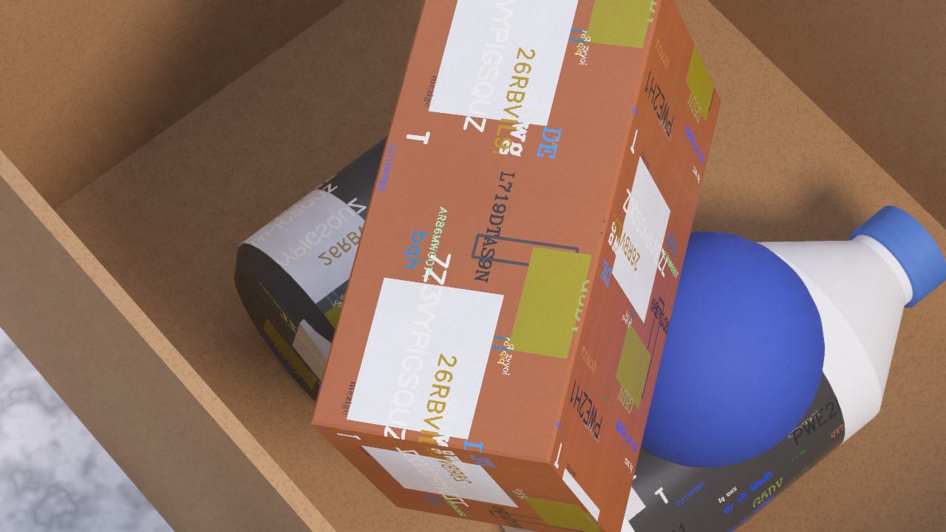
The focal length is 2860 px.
Operator: Report the depth value at the spot at pixel (37, 520). (Unit: inches)
Robot: Approximately 35 in.
Operator: Farther one, the spot at pixel (18, 465) or the ball at pixel (734, 355)?
Robot: The spot at pixel (18, 465).
Operator: Taking 70 in as the threshold, is the spot at pixel (931, 425) beyond it from the camera? Answer yes or no.
Robot: No.
Operator: The spot at pixel (341, 508) is less than 10 in from camera, true? Answer yes or no.
Robot: No.
